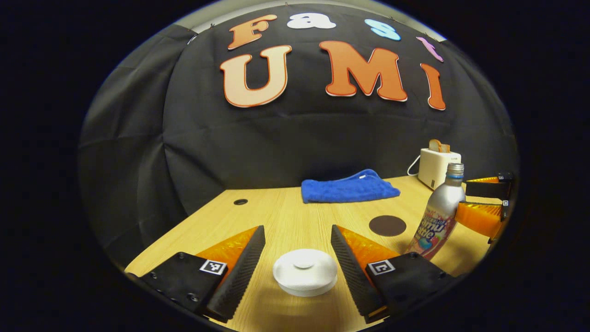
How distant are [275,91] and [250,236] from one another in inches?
21.36

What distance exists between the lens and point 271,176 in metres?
0.623

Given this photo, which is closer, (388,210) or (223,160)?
(388,210)

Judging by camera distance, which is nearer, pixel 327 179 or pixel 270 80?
pixel 270 80

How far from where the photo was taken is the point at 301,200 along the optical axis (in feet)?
1.680

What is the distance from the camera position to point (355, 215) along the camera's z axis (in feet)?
1.165

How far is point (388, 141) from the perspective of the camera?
51.3 cm

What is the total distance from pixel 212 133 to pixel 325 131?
0.461 meters

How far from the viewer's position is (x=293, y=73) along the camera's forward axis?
448mm

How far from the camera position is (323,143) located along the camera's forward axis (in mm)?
548

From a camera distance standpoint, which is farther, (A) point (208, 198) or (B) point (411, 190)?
(A) point (208, 198)

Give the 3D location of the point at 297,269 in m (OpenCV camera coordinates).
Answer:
(0.002, 0.143, 0.145)

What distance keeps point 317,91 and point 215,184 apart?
63.7cm

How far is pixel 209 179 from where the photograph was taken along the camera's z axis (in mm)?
610

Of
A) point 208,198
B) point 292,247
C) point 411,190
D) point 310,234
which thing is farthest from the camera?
point 208,198

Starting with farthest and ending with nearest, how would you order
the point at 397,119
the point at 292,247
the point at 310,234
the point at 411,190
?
the point at 397,119 > the point at 411,190 > the point at 310,234 > the point at 292,247

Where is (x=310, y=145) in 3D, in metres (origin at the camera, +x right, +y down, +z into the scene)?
(0.058, -0.100, 0.557)

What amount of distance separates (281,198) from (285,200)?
0.027 m

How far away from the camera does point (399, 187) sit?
0.465m

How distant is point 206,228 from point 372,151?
656 millimetres

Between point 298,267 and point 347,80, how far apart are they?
0.610 metres

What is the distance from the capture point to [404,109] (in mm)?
447

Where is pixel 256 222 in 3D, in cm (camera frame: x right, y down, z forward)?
(-11.1, 17.1, 37.9)
